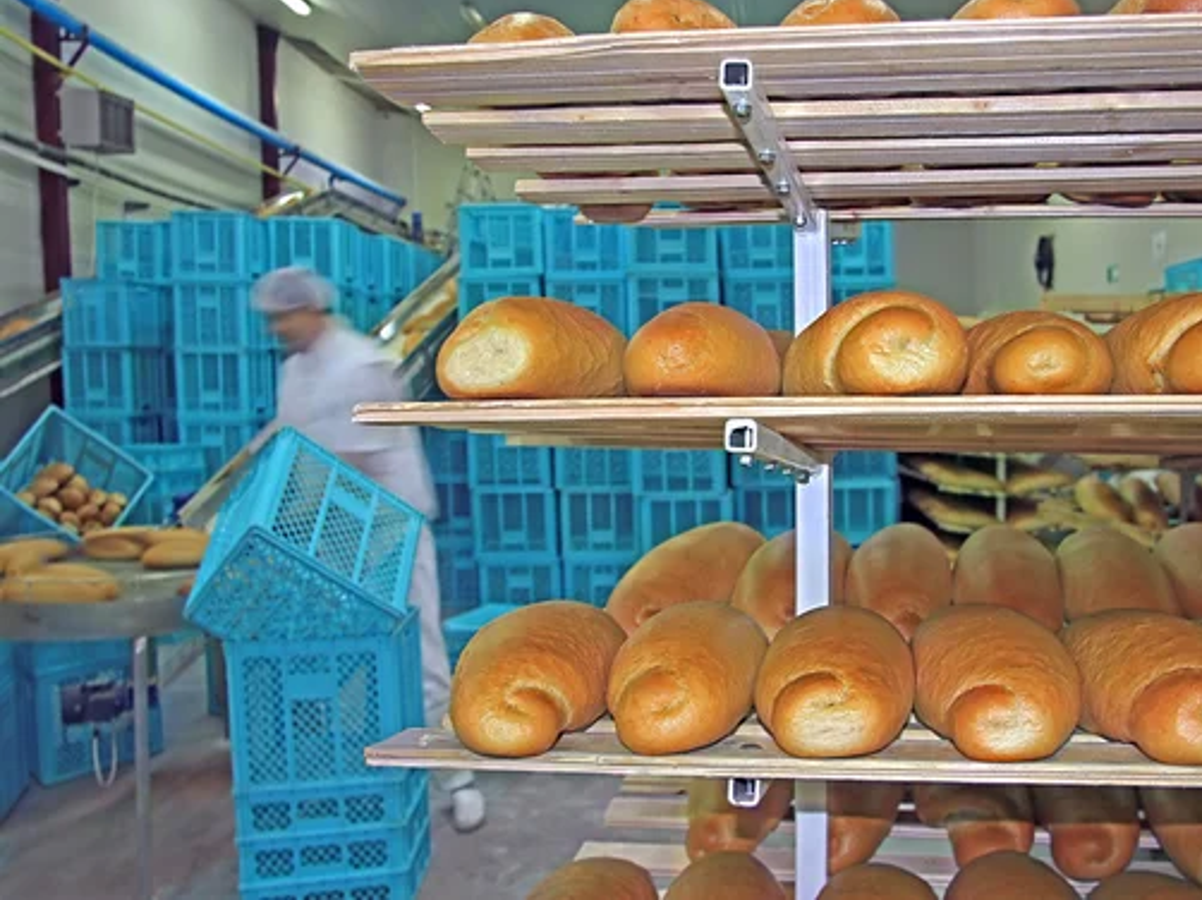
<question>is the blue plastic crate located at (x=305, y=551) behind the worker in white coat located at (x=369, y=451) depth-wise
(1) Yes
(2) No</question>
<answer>2</answer>
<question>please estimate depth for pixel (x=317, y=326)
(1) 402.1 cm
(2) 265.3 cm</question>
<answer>1</answer>
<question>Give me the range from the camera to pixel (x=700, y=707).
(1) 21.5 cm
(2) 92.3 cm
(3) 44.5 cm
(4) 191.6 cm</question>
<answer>4</answer>
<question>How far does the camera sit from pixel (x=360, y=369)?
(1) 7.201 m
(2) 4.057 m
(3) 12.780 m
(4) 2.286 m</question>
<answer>2</answer>
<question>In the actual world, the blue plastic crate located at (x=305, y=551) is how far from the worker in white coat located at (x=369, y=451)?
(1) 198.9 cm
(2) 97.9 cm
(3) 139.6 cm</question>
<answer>2</answer>
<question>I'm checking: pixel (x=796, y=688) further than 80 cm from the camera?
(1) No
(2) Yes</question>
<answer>2</answer>
